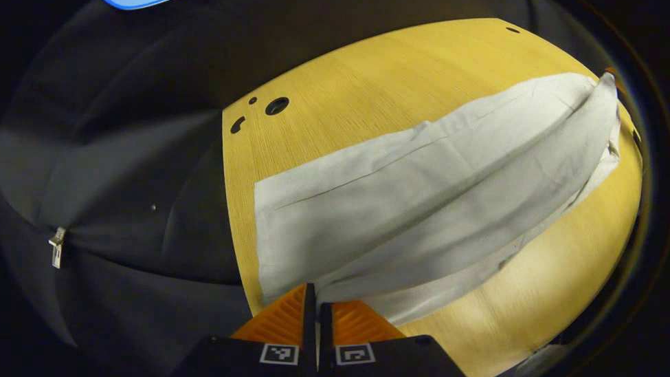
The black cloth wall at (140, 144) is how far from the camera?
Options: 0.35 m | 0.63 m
0.35 m
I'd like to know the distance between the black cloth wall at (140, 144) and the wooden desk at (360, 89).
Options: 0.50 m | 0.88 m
0.50 m
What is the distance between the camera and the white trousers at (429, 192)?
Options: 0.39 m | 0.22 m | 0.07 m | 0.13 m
0.22 m
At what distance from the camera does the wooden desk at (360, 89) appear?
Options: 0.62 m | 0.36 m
0.36 m
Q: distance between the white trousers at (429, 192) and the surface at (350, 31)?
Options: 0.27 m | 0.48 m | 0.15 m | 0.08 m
0.48 m
